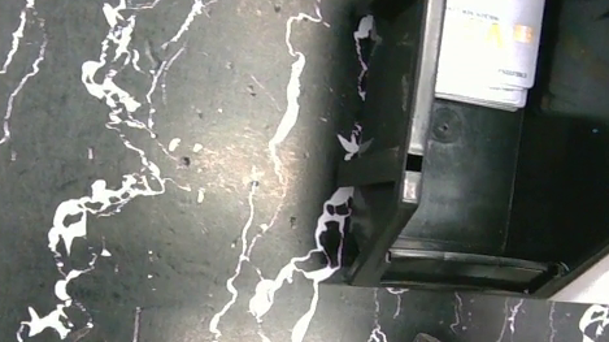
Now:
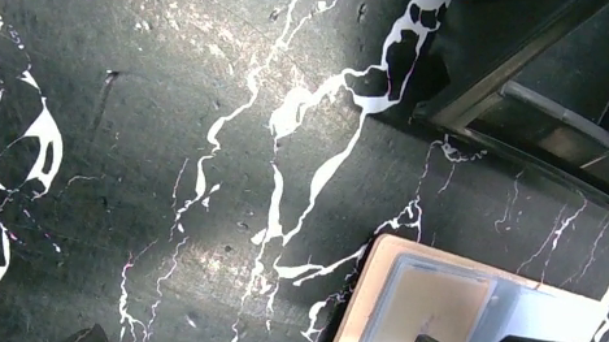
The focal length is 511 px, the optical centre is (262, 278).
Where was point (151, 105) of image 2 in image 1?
[169, 320]
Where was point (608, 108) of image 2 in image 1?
[509, 220]
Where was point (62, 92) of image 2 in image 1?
[113, 329]
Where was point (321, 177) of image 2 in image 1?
[298, 332]
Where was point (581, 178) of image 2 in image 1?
[490, 286]
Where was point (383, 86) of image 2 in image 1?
[324, 261]
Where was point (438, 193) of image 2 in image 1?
[393, 318]
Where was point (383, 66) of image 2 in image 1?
[320, 249]
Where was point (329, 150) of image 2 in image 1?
[298, 313]
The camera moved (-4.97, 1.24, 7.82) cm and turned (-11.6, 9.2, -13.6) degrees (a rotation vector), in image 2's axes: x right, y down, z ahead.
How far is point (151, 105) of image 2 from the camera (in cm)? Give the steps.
Match in image 1: (169, 320)
Lens distortion: small
Corrected for the turn = (169, 320) rotated by (11.6, -9.2, 13.6) degrees = (85, 182)
Shift in y = 182 - 105 = 77 px
Pixels from centre = 182 - 278 = -96 px
Depth = (focal length · move down - pixels from centre · move ahead) / shift = (511 · 1.24 - (-96) · 7.82) / 77 = (633.64 - (-750.72)) / 77 = 1384.36 / 77 = 18.0 cm
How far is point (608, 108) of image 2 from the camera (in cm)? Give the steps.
Match in image 1: (509, 220)
Lens distortion: small
Corrected for the turn = (509, 220) rotated by (11.6, -9.2, 13.6) degrees = (439, 169)
Shift in x = 439 - 608 = -169 px
Pixels from centre = 439 - 262 = 177 px
Depth = (focal length · move right - pixels from centre · move ahead) / shift = (511 · (-4.97) - 177 · 7.82) / (-169) = (-2539.67 - 1384.14) / (-169) = -3923.81 / (-169) = 23.2 cm
